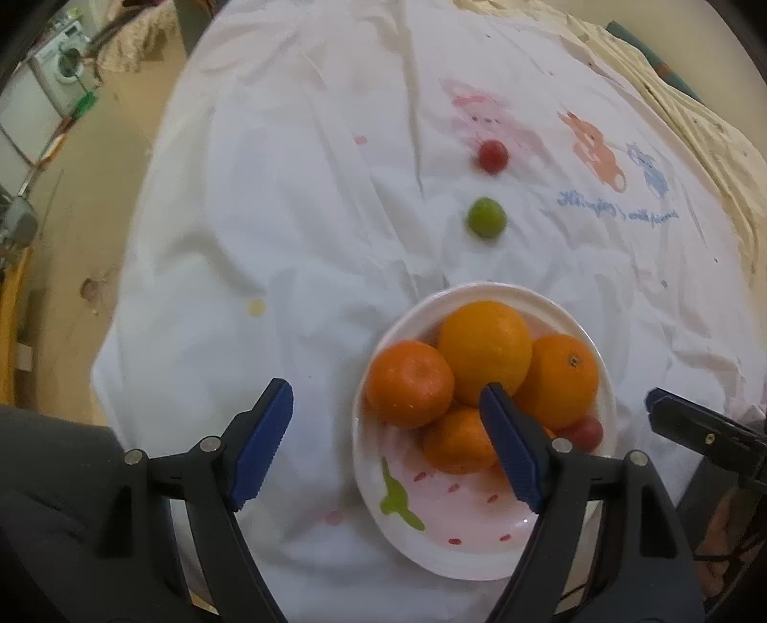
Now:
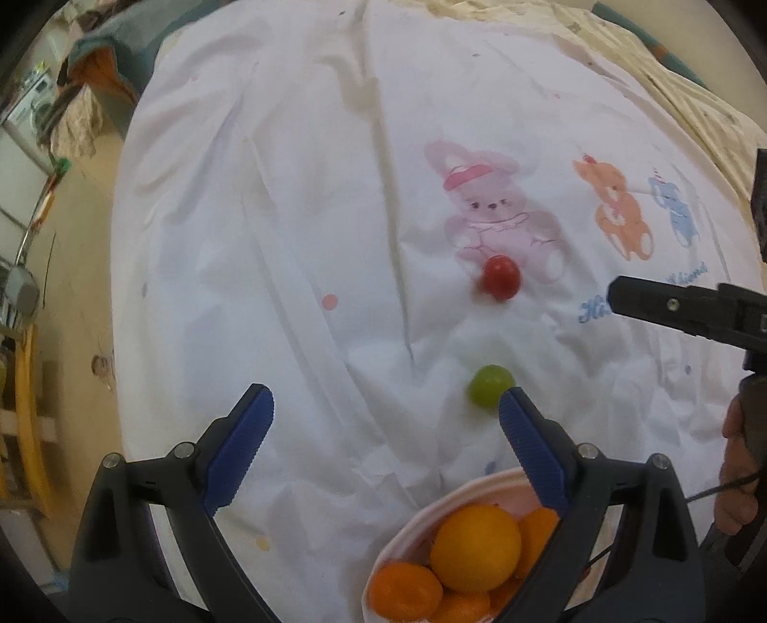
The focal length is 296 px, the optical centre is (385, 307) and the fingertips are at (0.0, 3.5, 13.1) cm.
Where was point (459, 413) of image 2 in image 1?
[459, 233]
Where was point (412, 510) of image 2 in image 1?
[416, 303]
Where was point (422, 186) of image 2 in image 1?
[436, 96]
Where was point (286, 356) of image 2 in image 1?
[321, 162]
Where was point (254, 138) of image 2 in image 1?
[308, 55]
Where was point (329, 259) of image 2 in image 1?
[363, 117]
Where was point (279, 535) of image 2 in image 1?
[277, 303]
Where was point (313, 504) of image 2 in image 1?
[318, 279]
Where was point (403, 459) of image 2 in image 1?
[411, 252]
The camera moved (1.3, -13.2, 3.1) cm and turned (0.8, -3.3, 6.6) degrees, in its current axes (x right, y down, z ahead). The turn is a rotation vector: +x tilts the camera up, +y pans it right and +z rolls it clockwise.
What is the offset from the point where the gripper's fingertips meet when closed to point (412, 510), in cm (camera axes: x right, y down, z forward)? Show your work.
Same point in image 1: (416, 303)
Lens distortion: too large to triangulate
Estimated depth ~ 15.6 cm
Right of the camera ~ 1.7 cm
Down from the camera ~ 12.9 cm
From the fingertips = (right, down, depth) - fingertips = (1.7, 12.9, 15.6) - (0.0, 3.5, 13.1) = (1.7, 9.4, 2.5) cm
Between the fingers? no
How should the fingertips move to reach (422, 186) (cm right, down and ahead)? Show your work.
Same point in image 1: (436, 96)
Lens distortion: too large to triangulate
Estimated depth ~ 23.3 cm
Right of the camera ~ 3.1 cm
Down from the camera ~ -10.2 cm
From the fingertips = (right, down, depth) - fingertips = (3.1, -10.2, 23.3) - (0.0, 3.5, 13.1) = (3.1, -13.7, 10.2) cm
Between the fingers? no
